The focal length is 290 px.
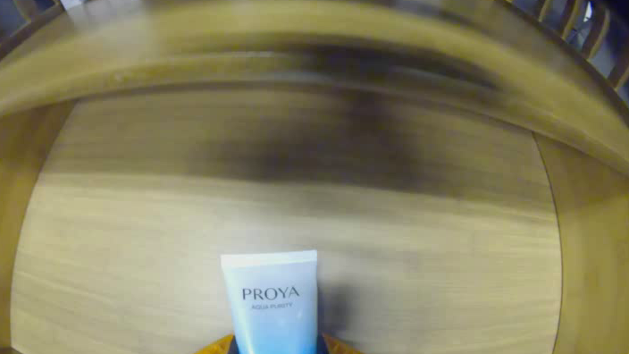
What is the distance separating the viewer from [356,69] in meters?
0.09

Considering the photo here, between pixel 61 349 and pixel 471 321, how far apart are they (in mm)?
288

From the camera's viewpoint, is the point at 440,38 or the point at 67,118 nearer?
the point at 440,38

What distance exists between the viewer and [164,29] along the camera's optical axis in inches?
3.63

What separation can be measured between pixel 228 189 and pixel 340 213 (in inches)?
2.86

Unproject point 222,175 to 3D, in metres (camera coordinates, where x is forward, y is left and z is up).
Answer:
(0.182, 0.059, 0.002)

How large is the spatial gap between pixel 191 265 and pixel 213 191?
56mm

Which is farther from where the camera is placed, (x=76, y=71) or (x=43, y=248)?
(x=43, y=248)

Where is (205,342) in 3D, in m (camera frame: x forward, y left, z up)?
(0.126, 0.060, -0.105)

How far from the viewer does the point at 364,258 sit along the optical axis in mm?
161

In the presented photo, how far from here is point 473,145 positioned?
215mm

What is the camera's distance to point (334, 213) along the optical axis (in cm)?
17.5

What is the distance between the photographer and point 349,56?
85 millimetres

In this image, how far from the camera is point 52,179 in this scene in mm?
172

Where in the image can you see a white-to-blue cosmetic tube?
(272, 339)

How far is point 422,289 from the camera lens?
0.504 ft

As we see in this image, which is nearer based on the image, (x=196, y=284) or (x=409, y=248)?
(x=196, y=284)

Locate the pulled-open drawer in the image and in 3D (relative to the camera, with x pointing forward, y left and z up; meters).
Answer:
(131,258), at (0.148, 0.115, -0.055)

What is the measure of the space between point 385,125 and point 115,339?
0.835ft
